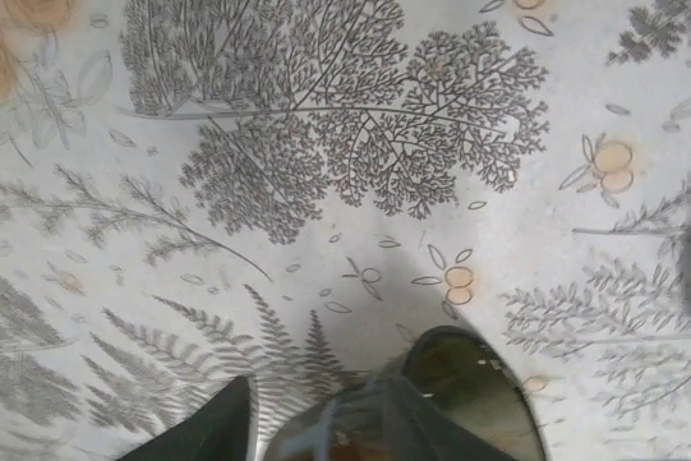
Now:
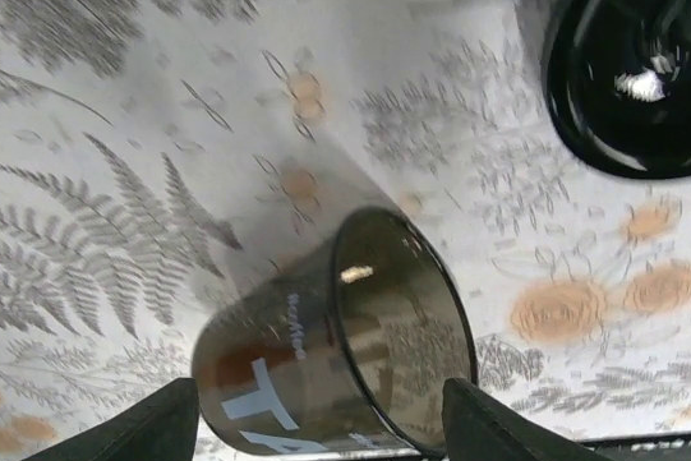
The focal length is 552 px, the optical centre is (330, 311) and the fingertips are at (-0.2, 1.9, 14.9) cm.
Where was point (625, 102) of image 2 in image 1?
out of view
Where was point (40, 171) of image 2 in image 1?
[193, 307]
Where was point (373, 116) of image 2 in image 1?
[518, 310]
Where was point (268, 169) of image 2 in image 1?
[407, 337]
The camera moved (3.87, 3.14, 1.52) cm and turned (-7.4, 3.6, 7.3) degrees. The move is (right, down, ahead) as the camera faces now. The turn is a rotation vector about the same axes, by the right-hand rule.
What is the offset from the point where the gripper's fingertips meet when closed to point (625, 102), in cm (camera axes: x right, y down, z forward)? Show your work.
Same point in image 1: out of view, so can't triangulate
Depth by eye ≈ 15.9 cm
Right of the camera = (x − centre x) × depth / focal length = (625 − 330) × 15.9 / 552 = 8.5 cm
Down from the camera = (y − centre y) × depth / focal length = (102 − 311) × 15.9 / 552 = -6.0 cm
From the fingertips = (right, down, depth) − fingertips = (8.5, -6.0, 15.9) − (-0.2, 1.9, 14.9) = (8.7, -7.9, 1.0) cm
Between the fingers? no
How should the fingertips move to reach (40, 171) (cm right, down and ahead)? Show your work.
Same point in image 1: (193, 307)
Lens distortion: small
Without the rotation = (193, 307) rotated by (7.4, -3.6, -7.3) degrees = (150, 255)
Disparity in x = 150 − 40 = 110 px
Pixels from centre = 150 − 330 = -180 px
Depth = (focal length × move right − pixels from centre × move ahead) / disparity = (552 × 3.87 − (-180) × 1.52) / 110 = (2136.24 − (-273.6)) / 110 = 2409.84 / 110 = 21.9 cm
Right of the camera ≈ -11.7 cm
Down from the camera ≈ -5.6 cm
From the fingertips = (right, down, depth) − fingertips = (-11.7, -5.6, 21.9) − (-0.2, 1.9, 14.9) = (-11.5, -7.5, 7.0) cm
Between the fingers? no
